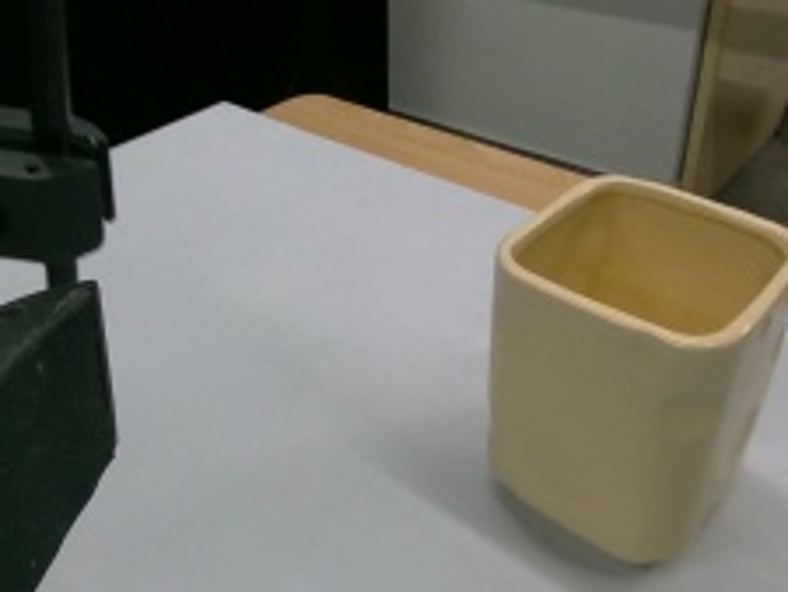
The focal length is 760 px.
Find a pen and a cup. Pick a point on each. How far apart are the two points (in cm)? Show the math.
Pen: at (47, 36), depth ≈ 13.6 cm
Cup: at (632, 359), depth ≈ 21.8 cm
Gap across the image ≈ 14.8 cm
Depth gap = 21.8 - 13.6 = 8.2 cm
Distance = sqrt(gap across the image^2 + depth gap^2) = sqrt(14.8^2 + 8.2^2) = 16.9 cm
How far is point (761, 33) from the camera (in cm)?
134.3
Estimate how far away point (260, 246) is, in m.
0.461
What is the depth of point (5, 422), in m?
0.069
